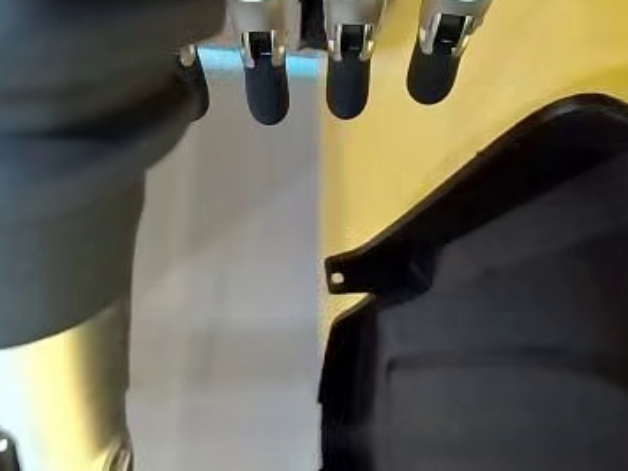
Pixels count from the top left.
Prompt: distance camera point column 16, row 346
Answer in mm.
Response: 69mm

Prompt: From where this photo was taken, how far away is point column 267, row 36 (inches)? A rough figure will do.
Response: 6in

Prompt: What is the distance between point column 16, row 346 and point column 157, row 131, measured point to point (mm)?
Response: 32mm

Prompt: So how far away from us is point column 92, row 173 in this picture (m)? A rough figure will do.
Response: 0.06m

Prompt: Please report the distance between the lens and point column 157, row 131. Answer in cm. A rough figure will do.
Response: 6cm

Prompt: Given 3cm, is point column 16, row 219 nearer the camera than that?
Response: no

